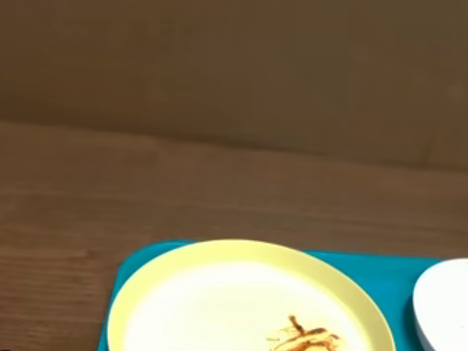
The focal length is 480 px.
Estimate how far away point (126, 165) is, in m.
0.53
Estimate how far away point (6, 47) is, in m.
0.55
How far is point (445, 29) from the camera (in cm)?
55.5
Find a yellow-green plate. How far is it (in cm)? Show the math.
Pixel: (250, 342)
Edge pixels: (108, 350), (394, 350)
Apparent size = 394 − 108 = 286 px
Real size ≈ 18.1 cm
Distance from the camera = focal length × real size / apparent size = 480 × 18.1 / 286 = 30.4 cm
